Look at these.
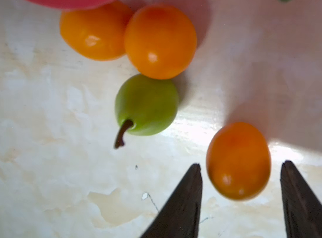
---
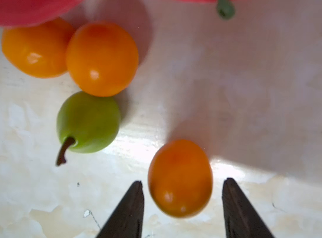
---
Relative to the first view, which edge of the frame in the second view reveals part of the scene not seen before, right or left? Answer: Right.
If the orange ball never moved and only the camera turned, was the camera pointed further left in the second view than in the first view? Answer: No.
